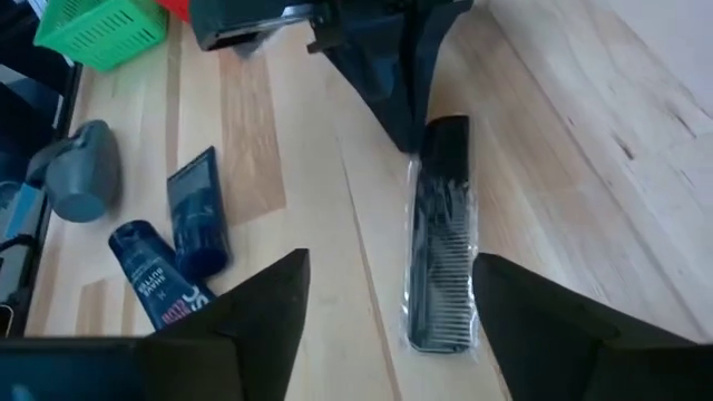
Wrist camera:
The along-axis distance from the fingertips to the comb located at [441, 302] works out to 51 millimeters.
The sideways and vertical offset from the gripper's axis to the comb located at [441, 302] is 30 millimeters right and 51 millimeters down.
